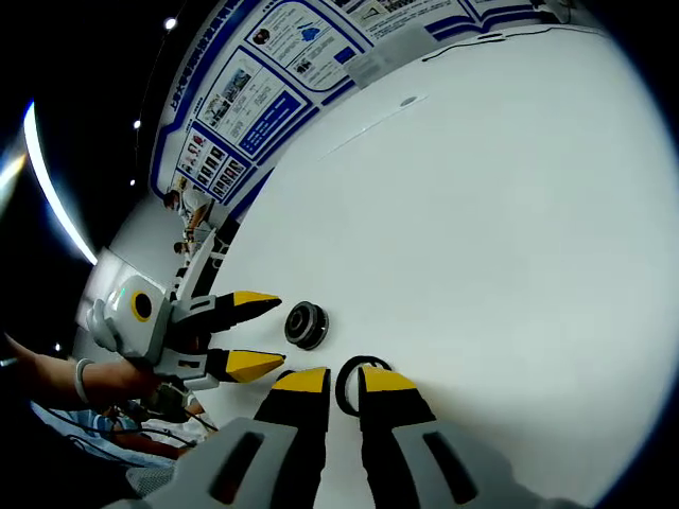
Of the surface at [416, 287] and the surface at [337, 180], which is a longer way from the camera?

surface at [337, 180]

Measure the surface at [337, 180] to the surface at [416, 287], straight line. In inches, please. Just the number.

10.1

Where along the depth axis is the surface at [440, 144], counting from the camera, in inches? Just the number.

8.5

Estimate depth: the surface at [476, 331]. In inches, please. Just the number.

4.2

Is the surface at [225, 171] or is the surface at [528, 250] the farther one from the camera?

surface at [225, 171]

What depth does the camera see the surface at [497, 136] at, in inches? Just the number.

6.3

